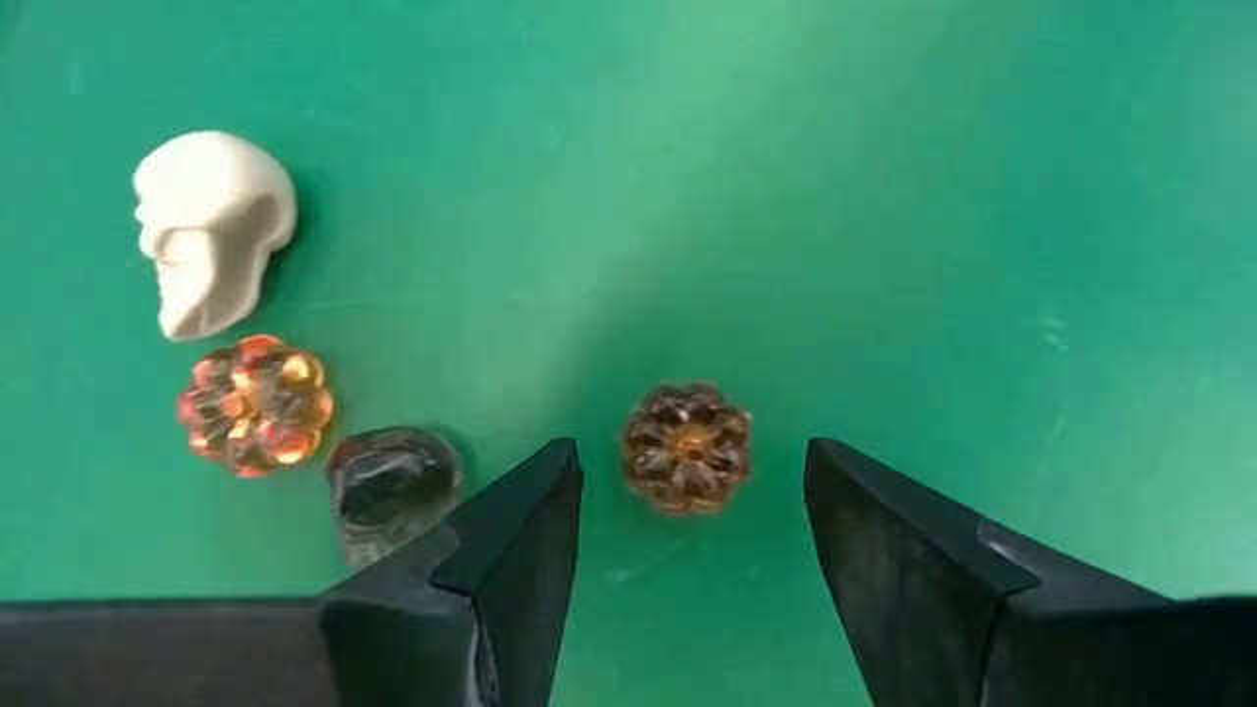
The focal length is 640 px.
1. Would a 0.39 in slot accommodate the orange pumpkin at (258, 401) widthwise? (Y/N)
N
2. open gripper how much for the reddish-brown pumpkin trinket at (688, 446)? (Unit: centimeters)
2.2 cm
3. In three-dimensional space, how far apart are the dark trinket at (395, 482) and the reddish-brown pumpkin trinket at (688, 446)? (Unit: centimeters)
4.8 cm
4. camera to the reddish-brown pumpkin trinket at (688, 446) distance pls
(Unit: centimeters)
10.7 cm
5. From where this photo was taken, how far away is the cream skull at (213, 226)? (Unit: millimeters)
95 mm
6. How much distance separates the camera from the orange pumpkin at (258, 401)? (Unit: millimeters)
103 mm
